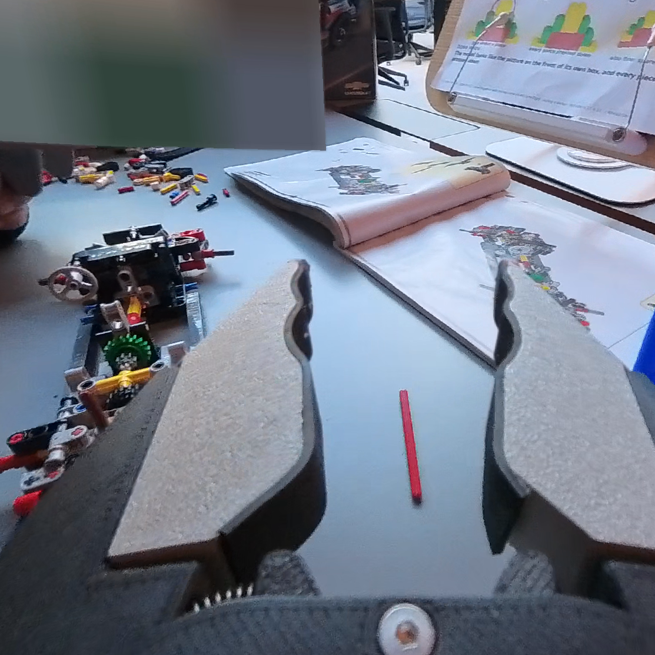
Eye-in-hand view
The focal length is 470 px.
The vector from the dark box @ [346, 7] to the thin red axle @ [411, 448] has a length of seven hundred ninety-three millimetres.
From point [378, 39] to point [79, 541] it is four thousand two hundred twenty-nine millimetres.
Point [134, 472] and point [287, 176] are four hundred seventy-six millimetres apart.
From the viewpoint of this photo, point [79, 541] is seventy millimetres away.
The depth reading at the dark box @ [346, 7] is seven hundred fifty-eight millimetres.
